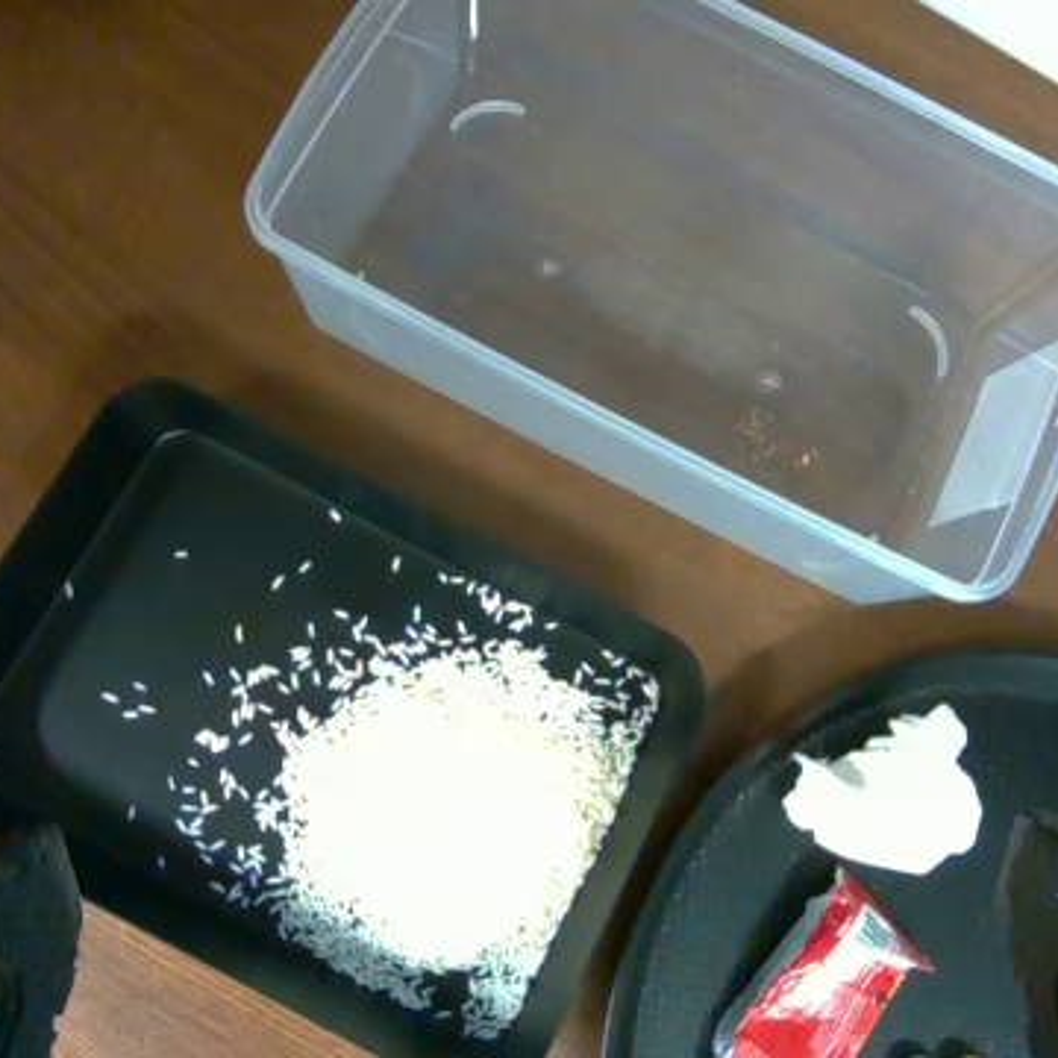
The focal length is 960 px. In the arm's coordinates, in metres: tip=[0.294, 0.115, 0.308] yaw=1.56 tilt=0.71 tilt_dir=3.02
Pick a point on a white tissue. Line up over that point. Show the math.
White tissue: pixel (886, 803)
Spot straight below the gripper: (470, 794)
Offset right in the image ≈ 0.165 m
Offset up in the image ≈ -0.002 m
Image right, in the arm's axes = (cos(yaw), sin(yaw)) = (cos(1.56), sin(1.56)) = (0.011, 1.000)
Image up, in the arm's axes = (-sin(yaw), cos(yaw)) = (-1.000, 0.011)
Move = offset right × image right + offset up × image up = 0.165 × (0.011, 1.000) + (-0.002) × (-1.000, 0.011) = (0.004, 0.165) m
Target = tip + move = (0.294, 0.115) + (0.004, 0.165) = (0.298, 0.280) m
Length of the move = √(0.004² + 0.165²) = 0.165 m
Lined up before the move (within 0.02 m)? 0.165 ≥ 0.02, so no
